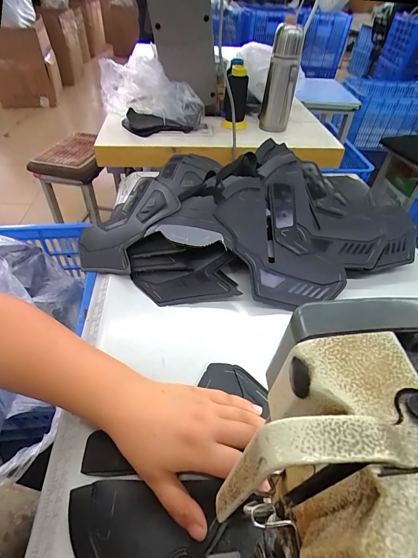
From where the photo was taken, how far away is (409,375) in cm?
9.8

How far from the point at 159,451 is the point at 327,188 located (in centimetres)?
45.4

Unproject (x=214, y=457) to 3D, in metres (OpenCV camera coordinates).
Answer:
(0.005, 0.143, 0.248)

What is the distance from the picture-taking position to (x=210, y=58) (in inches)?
27.27

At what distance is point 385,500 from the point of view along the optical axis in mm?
77

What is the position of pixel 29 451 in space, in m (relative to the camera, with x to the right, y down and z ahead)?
(-0.206, 0.198, 0.354)

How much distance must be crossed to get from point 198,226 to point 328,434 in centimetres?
35.3

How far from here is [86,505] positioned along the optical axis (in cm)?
24.7

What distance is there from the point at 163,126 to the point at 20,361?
586 millimetres

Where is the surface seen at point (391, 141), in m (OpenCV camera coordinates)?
(1.163, -0.874, 1.982)

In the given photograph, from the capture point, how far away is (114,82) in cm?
78.6

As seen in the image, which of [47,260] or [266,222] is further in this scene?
[47,260]

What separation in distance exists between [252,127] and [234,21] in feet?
5.930

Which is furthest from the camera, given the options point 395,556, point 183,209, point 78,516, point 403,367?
point 183,209

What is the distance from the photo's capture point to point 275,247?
1.419 feet

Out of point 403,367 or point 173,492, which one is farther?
point 173,492

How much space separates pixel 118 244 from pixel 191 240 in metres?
0.129

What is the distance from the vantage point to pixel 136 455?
25.3 centimetres

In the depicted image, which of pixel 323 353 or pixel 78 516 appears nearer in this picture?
pixel 323 353

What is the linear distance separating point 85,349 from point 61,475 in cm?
11.1

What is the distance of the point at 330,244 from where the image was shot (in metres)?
0.444

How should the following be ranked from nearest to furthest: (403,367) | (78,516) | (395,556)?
(395,556), (403,367), (78,516)

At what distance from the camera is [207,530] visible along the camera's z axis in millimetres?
239
